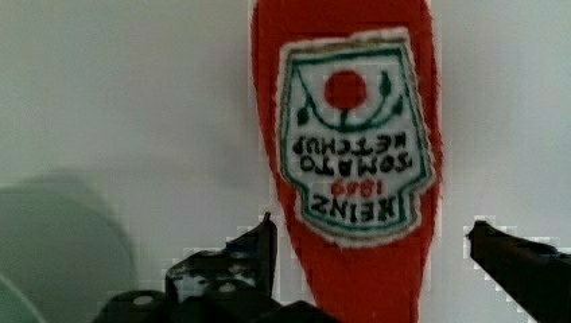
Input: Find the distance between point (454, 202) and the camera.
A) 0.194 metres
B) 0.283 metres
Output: A)
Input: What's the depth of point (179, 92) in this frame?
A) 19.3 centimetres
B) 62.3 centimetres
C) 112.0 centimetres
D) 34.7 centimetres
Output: A)
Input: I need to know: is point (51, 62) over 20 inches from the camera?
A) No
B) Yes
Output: A)
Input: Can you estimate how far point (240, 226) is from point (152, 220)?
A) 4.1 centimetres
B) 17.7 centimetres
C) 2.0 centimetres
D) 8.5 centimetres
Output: A)
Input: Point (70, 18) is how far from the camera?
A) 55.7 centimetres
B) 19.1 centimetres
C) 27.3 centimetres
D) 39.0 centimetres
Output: B)
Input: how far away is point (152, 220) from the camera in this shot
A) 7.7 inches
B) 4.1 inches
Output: A)
